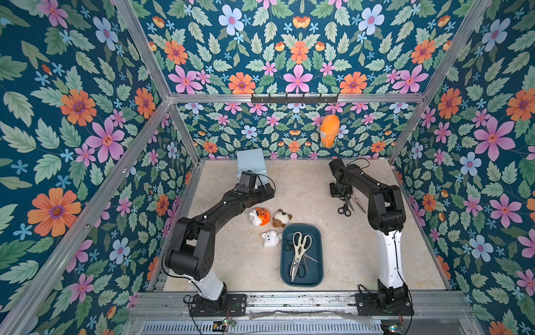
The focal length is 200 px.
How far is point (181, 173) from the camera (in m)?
1.129
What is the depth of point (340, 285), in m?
0.801
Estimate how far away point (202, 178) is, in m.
1.148
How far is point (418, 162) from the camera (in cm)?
103.5
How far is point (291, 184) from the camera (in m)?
1.116
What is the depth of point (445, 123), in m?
0.862
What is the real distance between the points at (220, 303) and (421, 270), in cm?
79.6
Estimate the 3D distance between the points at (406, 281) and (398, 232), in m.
0.334
